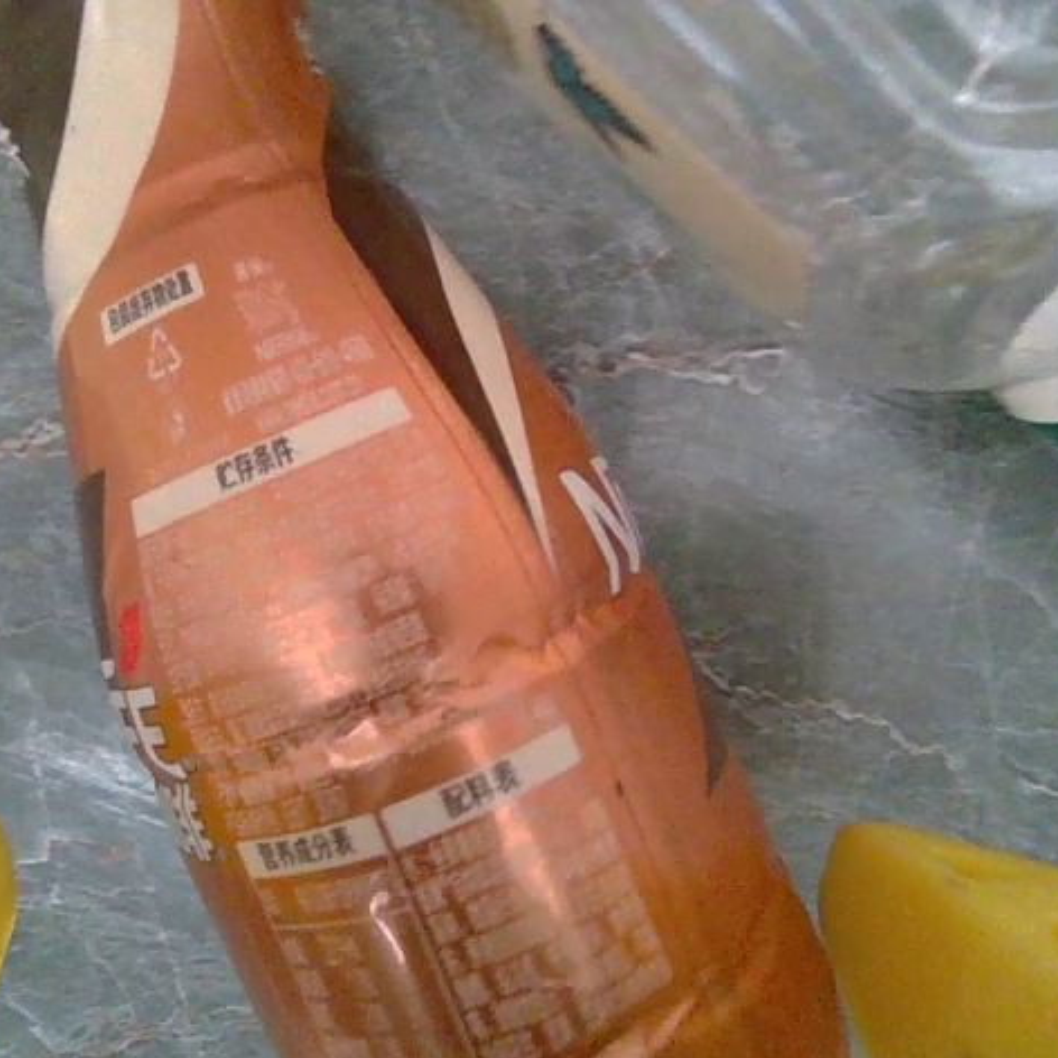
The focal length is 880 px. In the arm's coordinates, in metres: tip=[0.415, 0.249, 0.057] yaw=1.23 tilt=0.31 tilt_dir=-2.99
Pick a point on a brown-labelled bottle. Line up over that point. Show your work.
Brown-labelled bottle: pixel (364, 673)
Where the gripper would land: (418, 860)
Gap right in the image ≈ -0.001 m
Gap up in the image ≈ 0.028 m
Image right, in the arm's axes = (cos(yaw), sin(yaw)) = (cos(1.23), sin(1.23)) = (0.334, 0.942)
Image up, in the arm's axes = (-sin(yaw), cos(yaw)) = (-0.942, 0.334)
Move = gap right × image right + gap up × image up = -0.001 × (0.334, 0.942) + 0.028 × (-0.942, 0.334) = (-0.027, 0.008) m
Goal = tip + move = (0.415, 0.249) + (-0.027, 0.008) = (0.388, 0.257) m
Distance to move = √((-0.027)² + 0.008²) = 0.028 m
Lined up before the move (within 0.02 m)? 0.028 ≥ 0.02, so no
